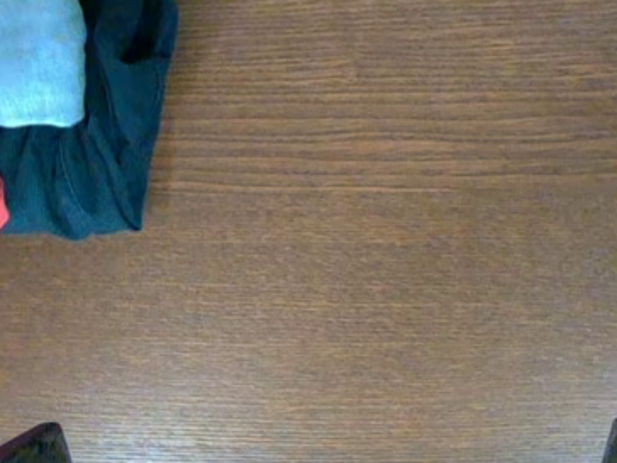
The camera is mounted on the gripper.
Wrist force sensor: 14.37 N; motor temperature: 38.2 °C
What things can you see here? Dark blue fabric, light blue fabric, a bit of something red, a brown wood-grain surface, and dark tips at the bottom corners.
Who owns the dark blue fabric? I can't tell from the photo who owns it.
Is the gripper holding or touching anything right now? No, it doesn't appear to be holding or touching anything.
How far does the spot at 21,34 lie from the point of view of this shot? 21cm
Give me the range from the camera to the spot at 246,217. 27cm
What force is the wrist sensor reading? 14.37 N
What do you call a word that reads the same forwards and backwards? A palindrome.
